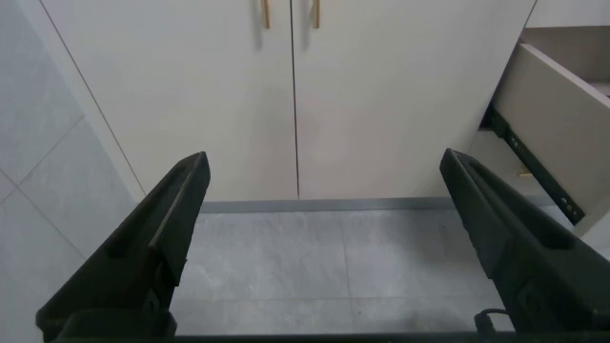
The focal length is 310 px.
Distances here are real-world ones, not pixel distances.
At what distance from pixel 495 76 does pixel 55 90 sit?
2.835 ft

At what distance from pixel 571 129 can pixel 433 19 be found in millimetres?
287

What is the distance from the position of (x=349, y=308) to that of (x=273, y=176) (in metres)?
0.39

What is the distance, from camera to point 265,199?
871 millimetres

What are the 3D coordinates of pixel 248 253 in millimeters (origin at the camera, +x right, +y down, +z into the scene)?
(-159, 228, 883)

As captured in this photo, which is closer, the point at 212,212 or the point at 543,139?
the point at 543,139

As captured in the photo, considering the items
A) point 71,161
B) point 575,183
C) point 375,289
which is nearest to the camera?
point 575,183

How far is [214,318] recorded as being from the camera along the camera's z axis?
757mm

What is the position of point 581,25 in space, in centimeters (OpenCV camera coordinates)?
(50.8, -27.2, 55.7)

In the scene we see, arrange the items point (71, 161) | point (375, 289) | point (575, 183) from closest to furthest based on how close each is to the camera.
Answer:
point (575, 183), point (71, 161), point (375, 289)

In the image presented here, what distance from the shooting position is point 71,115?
24.69 inches

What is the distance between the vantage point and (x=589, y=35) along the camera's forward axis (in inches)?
24.21

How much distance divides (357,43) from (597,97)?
1.224ft

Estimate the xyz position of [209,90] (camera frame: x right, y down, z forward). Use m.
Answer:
(-0.194, -0.171, 0.632)

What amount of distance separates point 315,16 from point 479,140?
0.49m

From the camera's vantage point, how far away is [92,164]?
0.69m

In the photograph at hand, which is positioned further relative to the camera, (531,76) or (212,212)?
(212,212)

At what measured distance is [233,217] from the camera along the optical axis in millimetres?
965

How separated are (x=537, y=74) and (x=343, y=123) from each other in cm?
36.7

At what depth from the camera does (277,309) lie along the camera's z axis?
773 mm

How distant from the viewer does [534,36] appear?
594mm

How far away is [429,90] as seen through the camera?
639 mm

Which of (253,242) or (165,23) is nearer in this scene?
(165,23)
